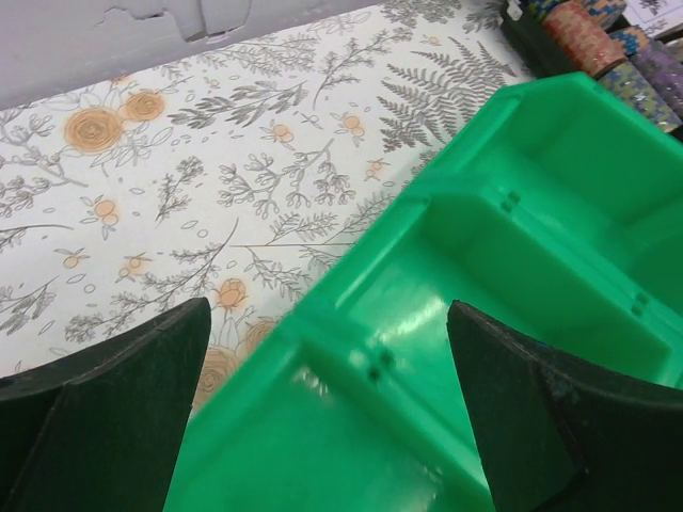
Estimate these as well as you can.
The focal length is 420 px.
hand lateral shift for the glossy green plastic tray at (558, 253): right by 13cm
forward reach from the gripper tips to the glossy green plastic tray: 7cm
